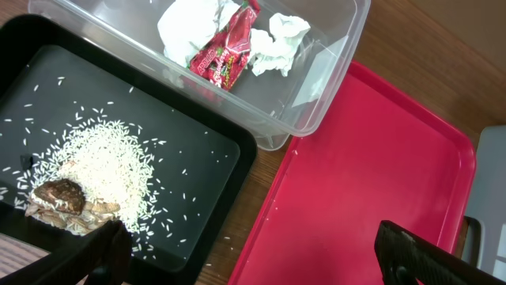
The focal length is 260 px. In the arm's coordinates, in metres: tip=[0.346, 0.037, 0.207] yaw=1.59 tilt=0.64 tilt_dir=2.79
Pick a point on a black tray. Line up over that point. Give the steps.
Black tray: at (209, 147)
Spot straight below the gripper: (205, 194)
Error right in the picture ≈ 0.004 m
Error up in the picture ≈ 0.056 m
Picture right, in the arm's axes = (cos(yaw), sin(yaw)) = (cos(1.59), sin(1.59)) = (-0.019, 1.000)
Picture up, in the arm's axes = (-sin(yaw), cos(yaw)) = (-1.000, -0.019)
Move = error right * picture right + error up * picture up = 0.004 * (-0.019, 1.000) + 0.056 * (-1.000, -0.019) = (-0.056, 0.003) m
New position = tip + move = (0.346, 0.037) + (-0.056, 0.003) = (0.290, 0.040) m
Length of the move = sqrt((-0.056)^2 + 0.003^2) = 0.056 m
Lined up already (within 0.02 m)? 0.056 >= 0.02, so no
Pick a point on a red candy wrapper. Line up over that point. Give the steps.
Red candy wrapper: at (218, 63)
Spot straight below the gripper: (205, 194)
Error right in the picture ≈ 0.009 m
Error up in the picture ≈ 0.152 m
Picture right, in the arm's axes = (cos(yaw), sin(yaw)) = (cos(1.59), sin(1.59)) = (-0.019, 1.000)
Picture up, in the arm's axes = (-sin(yaw), cos(yaw)) = (-1.000, -0.019)
Move = error right * picture right + error up * picture up = 0.009 * (-0.019, 1.000) + 0.152 * (-1.000, -0.019) = (-0.152, 0.006) m
New position = tip + move = (0.346, 0.037) + (-0.152, 0.006) = (0.194, 0.043) m
Length of the move = sqrt((-0.152)^2 + 0.006^2) = 0.152 m
Lined up already (within 0.02 m)? 0.152 >= 0.02, so no
